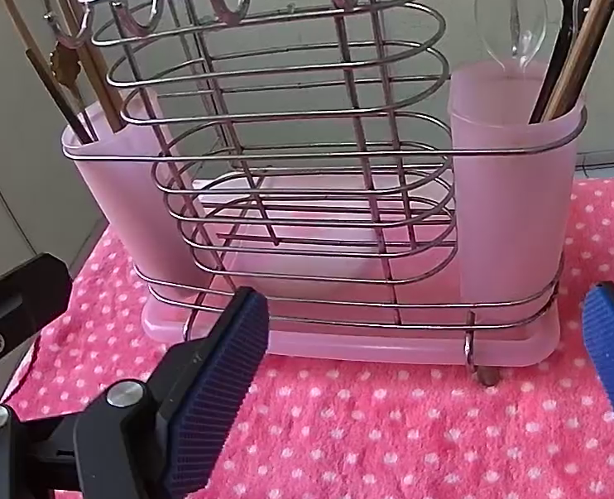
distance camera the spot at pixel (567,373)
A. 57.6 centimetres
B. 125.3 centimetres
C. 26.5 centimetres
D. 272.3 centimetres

C

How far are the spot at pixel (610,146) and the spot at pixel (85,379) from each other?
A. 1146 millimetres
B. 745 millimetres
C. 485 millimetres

A

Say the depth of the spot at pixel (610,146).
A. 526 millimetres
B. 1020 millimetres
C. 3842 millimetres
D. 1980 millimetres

B

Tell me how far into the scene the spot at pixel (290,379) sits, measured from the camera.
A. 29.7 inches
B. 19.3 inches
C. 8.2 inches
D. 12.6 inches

D

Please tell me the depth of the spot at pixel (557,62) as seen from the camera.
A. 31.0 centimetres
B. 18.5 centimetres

B

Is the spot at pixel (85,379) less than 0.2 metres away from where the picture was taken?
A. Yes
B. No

B

